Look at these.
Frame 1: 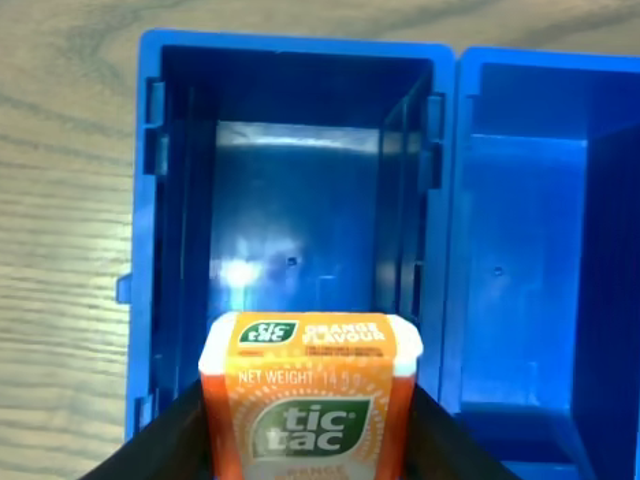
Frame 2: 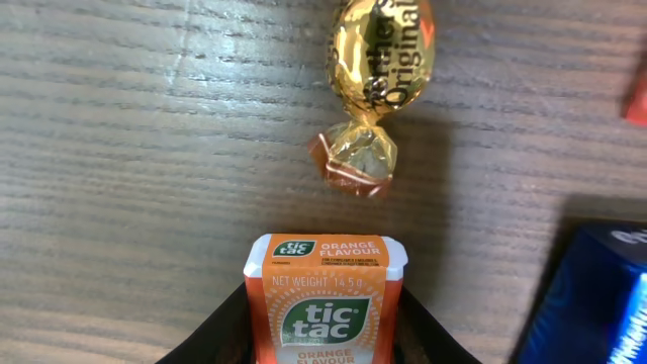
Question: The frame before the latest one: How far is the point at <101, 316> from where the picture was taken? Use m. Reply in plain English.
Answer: It's roughly 0.212 m from the lens.

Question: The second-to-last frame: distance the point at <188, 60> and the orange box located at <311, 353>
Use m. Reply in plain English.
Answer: 0.112 m or so.

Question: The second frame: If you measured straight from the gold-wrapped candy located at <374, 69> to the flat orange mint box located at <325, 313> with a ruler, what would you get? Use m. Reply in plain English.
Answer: That's roughly 0.053 m.

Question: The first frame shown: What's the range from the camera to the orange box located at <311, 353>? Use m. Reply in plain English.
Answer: Depth: 0.079 m.

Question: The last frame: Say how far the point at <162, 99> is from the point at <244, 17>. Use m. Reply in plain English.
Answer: About 0.027 m.

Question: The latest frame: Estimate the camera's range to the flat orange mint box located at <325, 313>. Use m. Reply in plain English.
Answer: About 0.075 m.

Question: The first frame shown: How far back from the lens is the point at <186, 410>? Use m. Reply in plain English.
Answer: Looks like 0.077 m.

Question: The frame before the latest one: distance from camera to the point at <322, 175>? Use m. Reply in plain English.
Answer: Estimated at 0.215 m.

